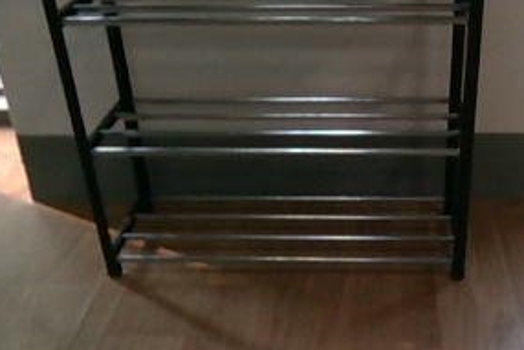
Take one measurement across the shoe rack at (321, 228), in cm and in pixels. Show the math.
Real size ≈ 53.4 cm
Opposite edges: (54, 51), (479, 51)
Size in pixels = 479 − 54 = 425 px
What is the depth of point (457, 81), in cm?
110.4
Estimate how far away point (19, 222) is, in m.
1.176
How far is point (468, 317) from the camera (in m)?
0.955
